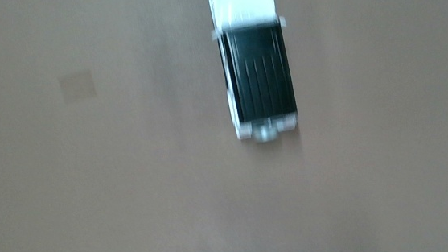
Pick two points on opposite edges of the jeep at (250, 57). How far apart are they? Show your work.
True span ~ 4.8 cm
Endpoints: (222, 61), (286, 52)
Apparent span = sqrt((286 - 222)**2 + (61 - 52)**2) = 65 px
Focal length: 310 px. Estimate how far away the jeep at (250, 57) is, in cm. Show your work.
Depth = focal length * true span / apparent span = 310 * 4.8 / 65 = 22.9 cm
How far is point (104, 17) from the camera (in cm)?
26.8
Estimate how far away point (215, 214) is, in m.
0.276
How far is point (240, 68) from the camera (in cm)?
22.9
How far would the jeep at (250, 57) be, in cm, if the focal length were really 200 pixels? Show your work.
Depth = focal length * true span / apparent span = 200 * 4.8 / 65 = 14.8 cm
